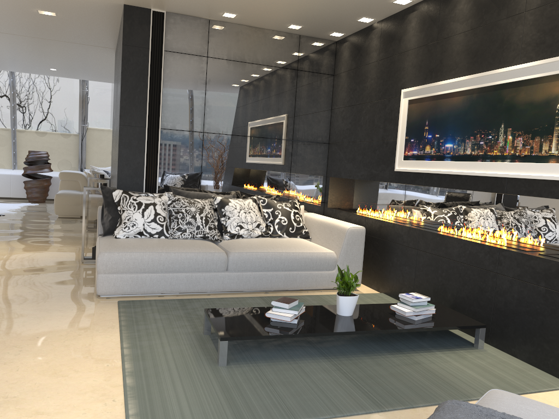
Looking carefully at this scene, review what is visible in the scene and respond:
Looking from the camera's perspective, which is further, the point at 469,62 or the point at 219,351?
the point at 469,62

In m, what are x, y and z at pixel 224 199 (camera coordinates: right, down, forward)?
(-0.60, -0.10, 5.29)

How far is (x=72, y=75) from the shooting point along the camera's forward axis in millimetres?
10438

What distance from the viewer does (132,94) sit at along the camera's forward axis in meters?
5.42

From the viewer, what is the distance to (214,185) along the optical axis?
5854 mm

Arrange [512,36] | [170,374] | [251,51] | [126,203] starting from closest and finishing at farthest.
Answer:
1. [170,374]
2. [512,36]
3. [126,203]
4. [251,51]

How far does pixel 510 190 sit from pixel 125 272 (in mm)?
3191

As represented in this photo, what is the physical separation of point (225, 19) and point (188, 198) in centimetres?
217

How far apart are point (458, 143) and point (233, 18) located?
300 cm

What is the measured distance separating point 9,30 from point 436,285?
661 cm

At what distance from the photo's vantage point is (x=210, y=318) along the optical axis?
3290 millimetres

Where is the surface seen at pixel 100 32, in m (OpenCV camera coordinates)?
(-2.44, -2.41, 6.59)

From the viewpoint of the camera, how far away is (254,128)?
19.5ft

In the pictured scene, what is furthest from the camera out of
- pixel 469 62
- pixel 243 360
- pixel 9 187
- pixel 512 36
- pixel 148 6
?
pixel 9 187

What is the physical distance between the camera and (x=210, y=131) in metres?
5.77

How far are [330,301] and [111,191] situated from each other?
2.52 metres

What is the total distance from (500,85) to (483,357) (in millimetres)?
1996

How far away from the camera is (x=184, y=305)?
4150mm

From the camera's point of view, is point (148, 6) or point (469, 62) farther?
point (148, 6)

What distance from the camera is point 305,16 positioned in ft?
17.4

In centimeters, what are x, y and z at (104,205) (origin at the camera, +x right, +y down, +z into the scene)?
(-180, -4, 499)

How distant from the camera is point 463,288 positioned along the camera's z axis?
12.9 ft
